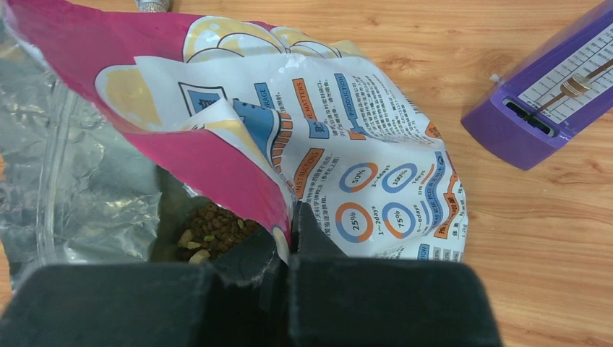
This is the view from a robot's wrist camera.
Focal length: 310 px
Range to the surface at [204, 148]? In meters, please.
I'd say 0.096 m.

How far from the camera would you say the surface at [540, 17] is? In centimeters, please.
About 38.1 cm from the camera.

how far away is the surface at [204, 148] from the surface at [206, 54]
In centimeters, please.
~7.1 cm

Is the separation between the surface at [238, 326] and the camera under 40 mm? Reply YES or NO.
NO

